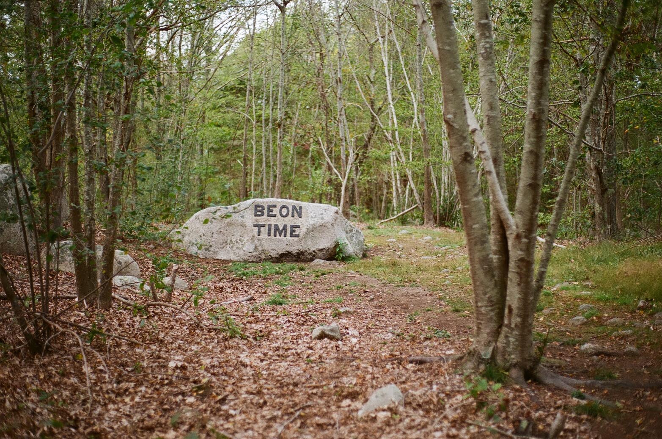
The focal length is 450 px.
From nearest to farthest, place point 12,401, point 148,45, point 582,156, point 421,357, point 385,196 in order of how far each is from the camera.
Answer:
point 12,401 → point 421,357 → point 148,45 → point 582,156 → point 385,196

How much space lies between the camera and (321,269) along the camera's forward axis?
30.4ft

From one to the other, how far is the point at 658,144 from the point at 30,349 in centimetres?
1137

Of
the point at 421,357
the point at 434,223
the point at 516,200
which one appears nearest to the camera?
the point at 516,200

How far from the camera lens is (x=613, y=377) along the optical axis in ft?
11.7

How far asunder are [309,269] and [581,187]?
7.40 metres

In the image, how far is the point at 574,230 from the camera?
35.6 feet

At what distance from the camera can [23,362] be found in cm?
351

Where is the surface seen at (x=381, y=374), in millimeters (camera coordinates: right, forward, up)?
(427, 3789, -1300)

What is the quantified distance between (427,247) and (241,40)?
10.5 m

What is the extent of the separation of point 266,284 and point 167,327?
111 inches

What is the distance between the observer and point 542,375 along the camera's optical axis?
3502 mm

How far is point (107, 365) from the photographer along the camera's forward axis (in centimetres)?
387

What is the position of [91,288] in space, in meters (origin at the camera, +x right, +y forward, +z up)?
(-2.73, 5.12, -0.79)

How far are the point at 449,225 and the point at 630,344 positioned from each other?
13.2m

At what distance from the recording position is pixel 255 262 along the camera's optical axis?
10148mm

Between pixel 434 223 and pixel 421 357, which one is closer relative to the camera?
pixel 421 357

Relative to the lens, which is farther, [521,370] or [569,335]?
[569,335]

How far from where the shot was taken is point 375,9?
16.0m

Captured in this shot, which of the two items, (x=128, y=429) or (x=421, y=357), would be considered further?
(x=421, y=357)

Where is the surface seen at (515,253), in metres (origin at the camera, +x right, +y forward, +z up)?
(1.38, 3.37, -0.25)

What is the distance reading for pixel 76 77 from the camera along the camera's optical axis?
4.19m

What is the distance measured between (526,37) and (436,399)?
4.07m
